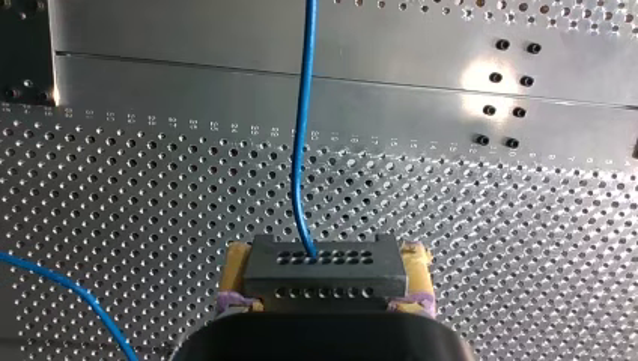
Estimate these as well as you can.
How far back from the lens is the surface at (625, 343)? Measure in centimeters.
approx. 53.4 centimeters

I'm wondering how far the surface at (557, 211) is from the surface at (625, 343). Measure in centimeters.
approx. 19.8 centimeters

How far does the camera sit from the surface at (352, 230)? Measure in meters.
approx. 0.489 meters

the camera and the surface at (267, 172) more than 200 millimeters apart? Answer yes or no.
yes

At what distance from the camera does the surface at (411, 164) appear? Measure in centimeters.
approx. 46.7 centimeters

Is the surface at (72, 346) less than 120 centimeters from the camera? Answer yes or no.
yes

